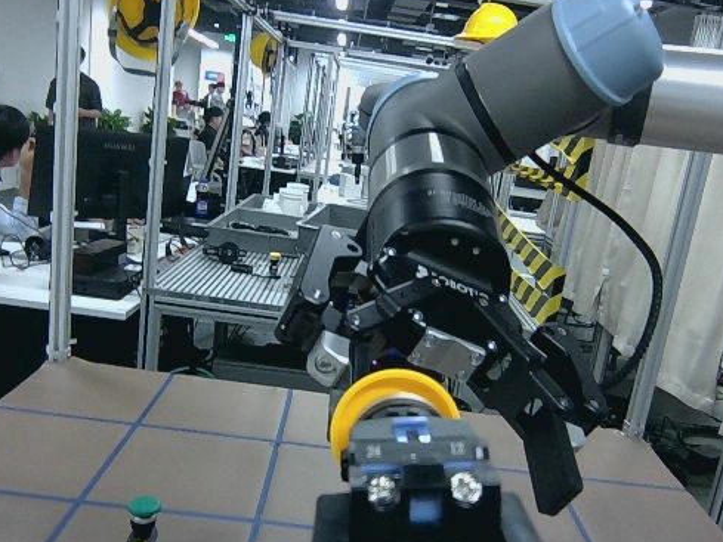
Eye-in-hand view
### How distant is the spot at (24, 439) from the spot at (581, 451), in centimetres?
97.0 cm

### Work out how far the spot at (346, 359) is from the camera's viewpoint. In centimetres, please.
26.4 cm

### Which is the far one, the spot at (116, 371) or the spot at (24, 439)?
the spot at (116, 371)

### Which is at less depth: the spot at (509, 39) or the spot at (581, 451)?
the spot at (509, 39)

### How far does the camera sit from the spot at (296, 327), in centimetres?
27.6 cm

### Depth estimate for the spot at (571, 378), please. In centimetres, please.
31.3 cm

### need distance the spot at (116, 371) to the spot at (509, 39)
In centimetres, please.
114.4 cm

